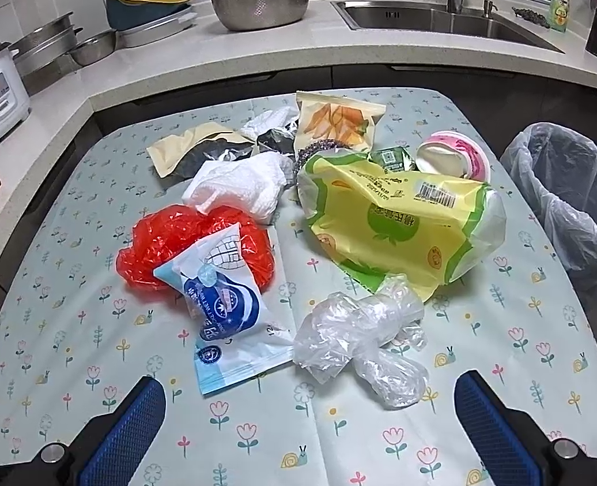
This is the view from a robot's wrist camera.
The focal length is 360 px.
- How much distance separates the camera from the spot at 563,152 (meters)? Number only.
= 0.462
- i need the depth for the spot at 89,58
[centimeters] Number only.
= 82.9
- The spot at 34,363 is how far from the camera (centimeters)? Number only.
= 28.6
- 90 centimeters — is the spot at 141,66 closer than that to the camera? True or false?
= true
